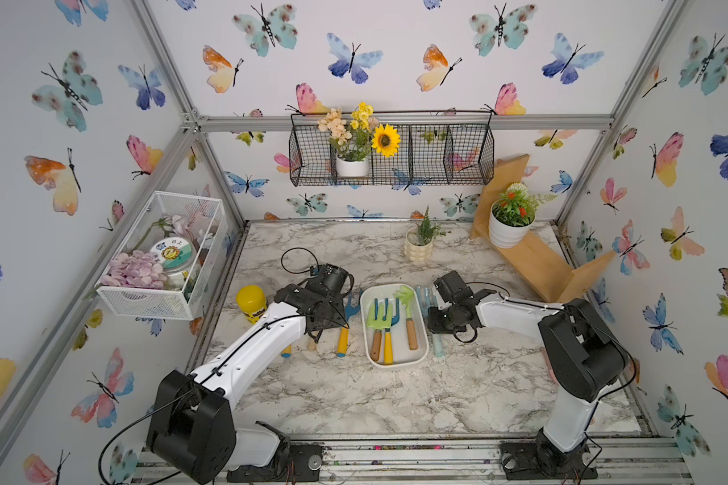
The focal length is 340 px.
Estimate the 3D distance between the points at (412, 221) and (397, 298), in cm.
38.2
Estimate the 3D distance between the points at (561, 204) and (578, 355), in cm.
86.1
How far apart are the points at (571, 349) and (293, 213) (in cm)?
101.6
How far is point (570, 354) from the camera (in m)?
0.491
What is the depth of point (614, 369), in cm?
50.1
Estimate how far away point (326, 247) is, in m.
1.164
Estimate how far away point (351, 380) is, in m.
0.874
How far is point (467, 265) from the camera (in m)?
1.111
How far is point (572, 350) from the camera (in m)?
0.494
